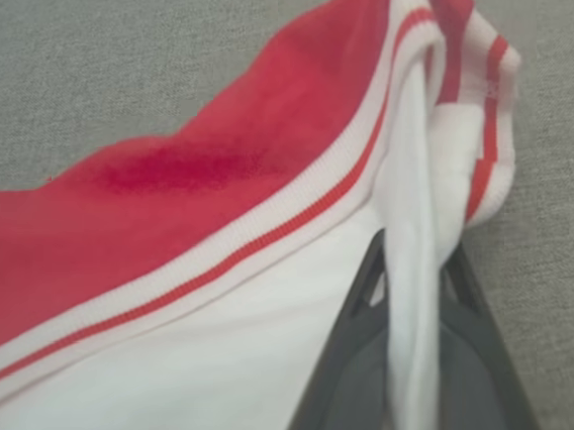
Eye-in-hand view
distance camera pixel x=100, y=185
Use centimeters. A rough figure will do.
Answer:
17
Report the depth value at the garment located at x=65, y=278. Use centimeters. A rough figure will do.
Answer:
16
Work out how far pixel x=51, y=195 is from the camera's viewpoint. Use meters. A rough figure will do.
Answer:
0.18
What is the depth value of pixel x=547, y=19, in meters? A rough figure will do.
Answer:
0.16
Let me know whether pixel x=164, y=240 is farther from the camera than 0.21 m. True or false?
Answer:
False.
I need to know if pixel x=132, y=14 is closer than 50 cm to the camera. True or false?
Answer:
True.
